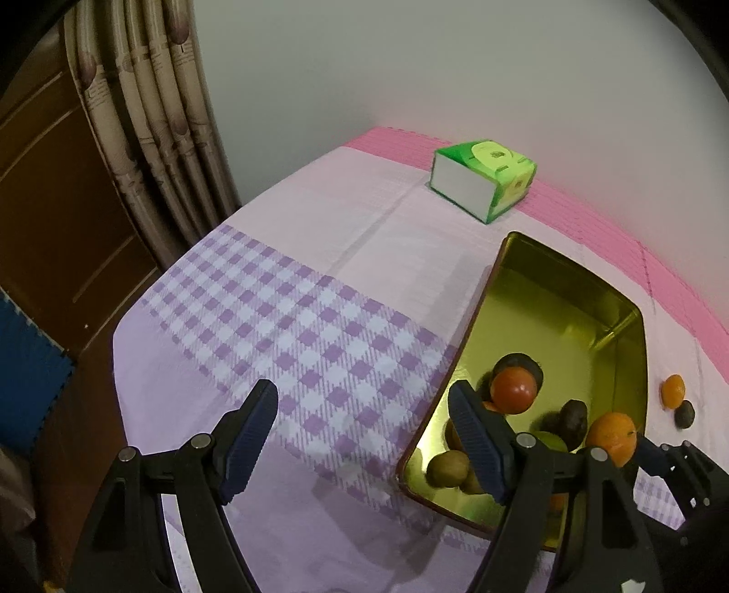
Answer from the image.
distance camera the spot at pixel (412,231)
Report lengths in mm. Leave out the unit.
296
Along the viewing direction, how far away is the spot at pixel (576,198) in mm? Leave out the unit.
368
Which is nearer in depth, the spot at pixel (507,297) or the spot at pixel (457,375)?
spot at pixel (457,375)
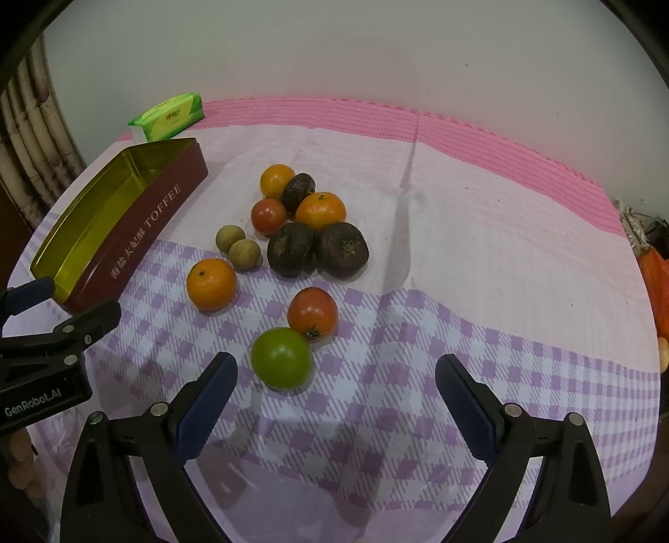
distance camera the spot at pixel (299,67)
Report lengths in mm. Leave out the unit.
360
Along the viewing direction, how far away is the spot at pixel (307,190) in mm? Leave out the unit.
211
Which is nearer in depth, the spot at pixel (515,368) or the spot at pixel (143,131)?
spot at pixel (515,368)
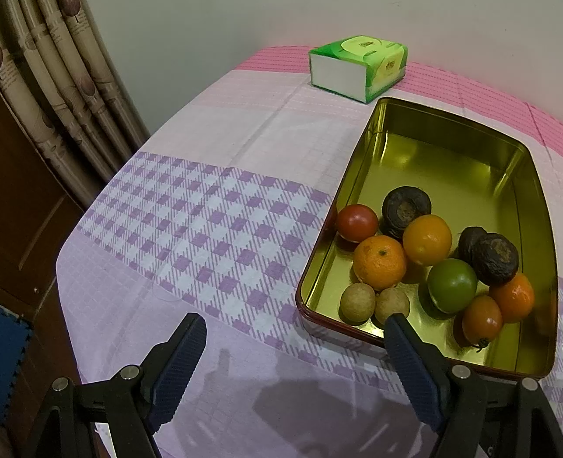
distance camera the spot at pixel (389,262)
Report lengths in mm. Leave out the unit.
164
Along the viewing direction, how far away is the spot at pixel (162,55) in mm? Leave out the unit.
648
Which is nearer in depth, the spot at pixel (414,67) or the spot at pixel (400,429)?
spot at pixel (400,429)
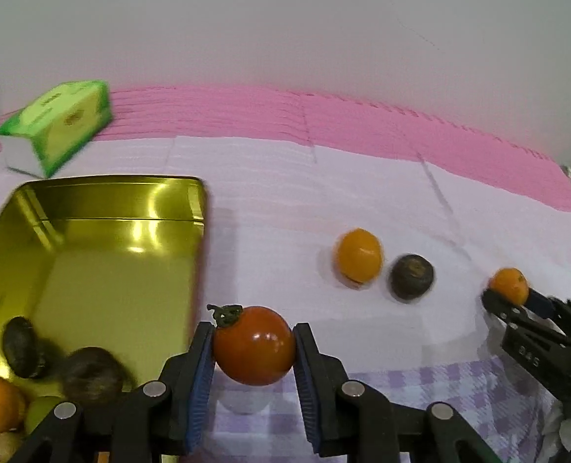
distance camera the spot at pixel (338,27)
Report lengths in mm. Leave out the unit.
357
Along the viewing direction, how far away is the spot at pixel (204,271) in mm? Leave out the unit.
213
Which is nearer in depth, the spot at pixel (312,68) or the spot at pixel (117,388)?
spot at pixel (117,388)
